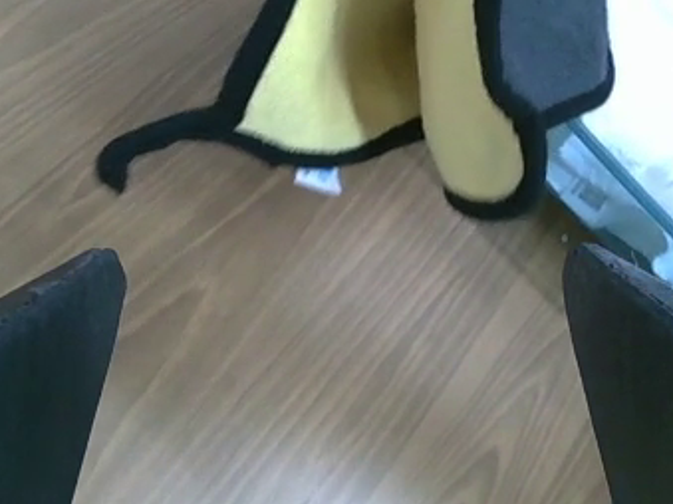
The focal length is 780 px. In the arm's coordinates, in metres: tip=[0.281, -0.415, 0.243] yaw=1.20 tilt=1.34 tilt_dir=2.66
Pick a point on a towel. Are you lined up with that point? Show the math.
Towel: at (435, 6)
Spot straight below the gripper: (130, 404)
Offset right in the image ≈ 0.034 m
Offset up in the image ≈ 0.076 m
Image right, in the arm's axes = (cos(yaw), sin(yaw)) = (cos(1.20), sin(1.20)) = (0.362, 0.932)
Image up, in the arm's axes = (-sin(yaw), cos(yaw)) = (-0.932, 0.362)
Move = offset right × image right + offset up × image up = 0.034 × (0.362, 0.932) + 0.076 × (-0.932, 0.362) = (-0.059, 0.059) m
New position = tip + move = (0.281, -0.415) + (-0.059, 0.059) = (0.222, -0.356) m
Distance to move = √((-0.059)² + 0.059²) = 0.083 m
Lined up (within 0.02 m)? 0.083 ≥ 0.02, so no
